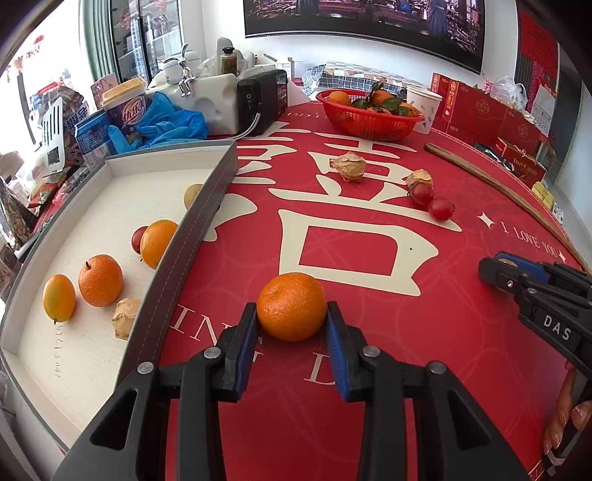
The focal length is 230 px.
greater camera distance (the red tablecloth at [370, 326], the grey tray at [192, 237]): The grey tray
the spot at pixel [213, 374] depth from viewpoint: 2.7 in
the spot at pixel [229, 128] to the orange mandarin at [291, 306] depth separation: 7.5 in
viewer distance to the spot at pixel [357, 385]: 2.5 in
